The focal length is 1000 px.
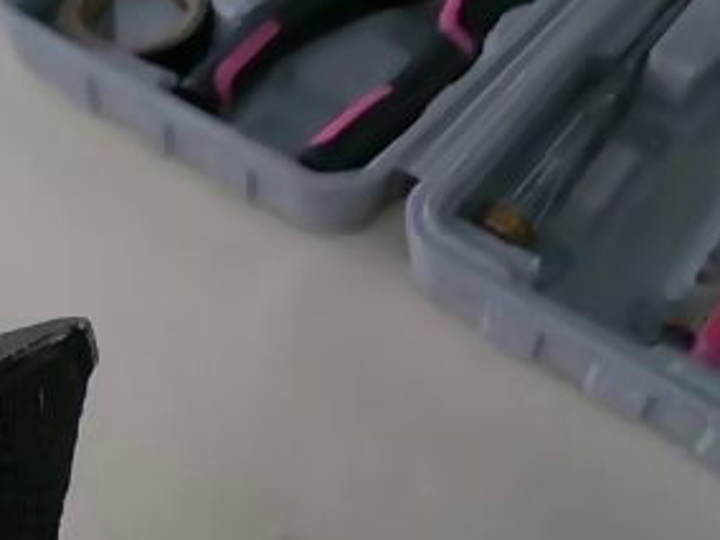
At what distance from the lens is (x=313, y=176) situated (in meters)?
0.228

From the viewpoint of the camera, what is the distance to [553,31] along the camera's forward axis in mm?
267

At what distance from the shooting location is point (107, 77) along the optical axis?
0.800 feet

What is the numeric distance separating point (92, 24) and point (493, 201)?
12.1 cm

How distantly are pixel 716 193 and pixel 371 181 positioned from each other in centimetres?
8.8

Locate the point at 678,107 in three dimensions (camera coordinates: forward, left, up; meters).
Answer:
(0.266, -0.084, 0.043)

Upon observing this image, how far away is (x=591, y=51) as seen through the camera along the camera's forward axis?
0.870 feet

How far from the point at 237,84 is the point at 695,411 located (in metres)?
0.135

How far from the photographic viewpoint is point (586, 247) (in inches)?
9.26

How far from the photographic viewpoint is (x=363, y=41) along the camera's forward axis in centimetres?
27.2

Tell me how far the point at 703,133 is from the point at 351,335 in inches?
4.41

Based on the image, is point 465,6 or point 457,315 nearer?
point 457,315

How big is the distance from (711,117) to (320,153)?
0.351 feet

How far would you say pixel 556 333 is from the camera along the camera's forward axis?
20.6 cm

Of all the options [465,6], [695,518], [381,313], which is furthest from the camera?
[465,6]

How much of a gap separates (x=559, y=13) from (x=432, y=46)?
39 mm

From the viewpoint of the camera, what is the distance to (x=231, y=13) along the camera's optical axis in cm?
27.0

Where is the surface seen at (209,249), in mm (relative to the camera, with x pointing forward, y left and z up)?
(232, 35, 5)

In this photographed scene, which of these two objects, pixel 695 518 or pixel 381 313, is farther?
pixel 381 313

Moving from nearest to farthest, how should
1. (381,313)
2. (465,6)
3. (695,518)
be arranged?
(695,518)
(381,313)
(465,6)

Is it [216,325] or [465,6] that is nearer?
[216,325]

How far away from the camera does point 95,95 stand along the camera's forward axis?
251 millimetres

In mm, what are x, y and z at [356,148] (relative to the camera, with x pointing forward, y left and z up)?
(237, 1, 29)
